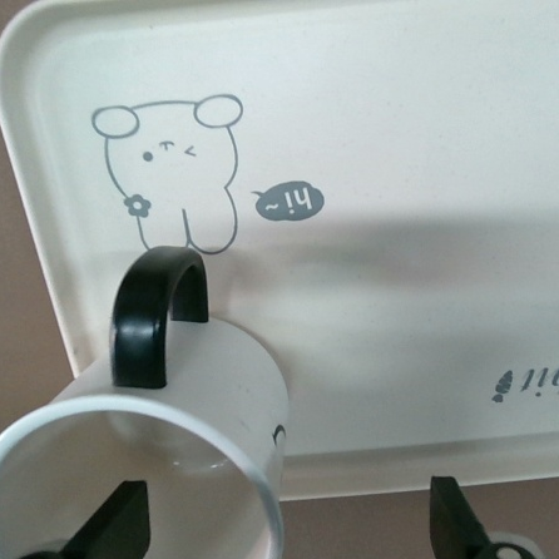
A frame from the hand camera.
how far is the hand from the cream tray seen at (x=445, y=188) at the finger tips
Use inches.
5.2
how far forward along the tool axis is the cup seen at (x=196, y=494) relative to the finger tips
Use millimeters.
48
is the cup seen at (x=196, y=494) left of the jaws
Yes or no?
yes
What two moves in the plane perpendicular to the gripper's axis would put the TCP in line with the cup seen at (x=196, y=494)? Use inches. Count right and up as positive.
[-1.8, -1.0]
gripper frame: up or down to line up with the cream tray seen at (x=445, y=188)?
up
